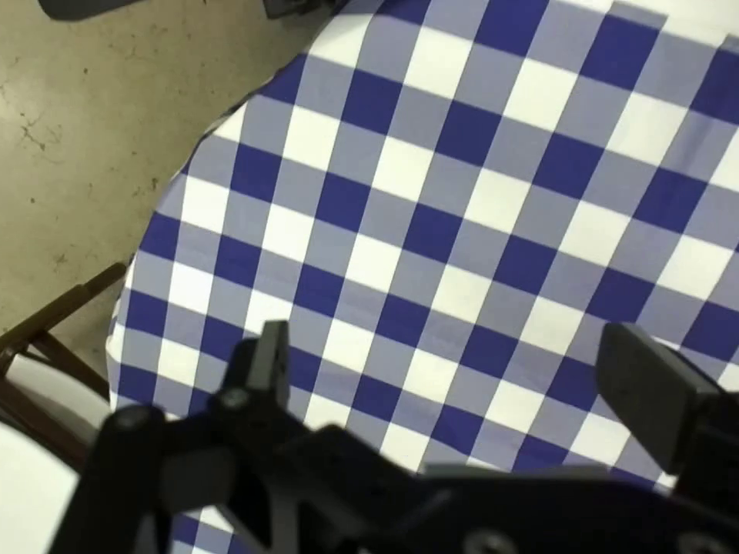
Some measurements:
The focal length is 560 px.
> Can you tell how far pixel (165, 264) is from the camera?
54.3 cm
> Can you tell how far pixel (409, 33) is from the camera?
43.9 cm
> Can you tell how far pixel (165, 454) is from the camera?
10.0 cm
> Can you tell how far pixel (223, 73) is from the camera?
114.4 cm
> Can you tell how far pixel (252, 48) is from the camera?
111.9 cm
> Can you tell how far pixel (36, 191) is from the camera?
129.9 cm
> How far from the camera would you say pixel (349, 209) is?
49.6 cm
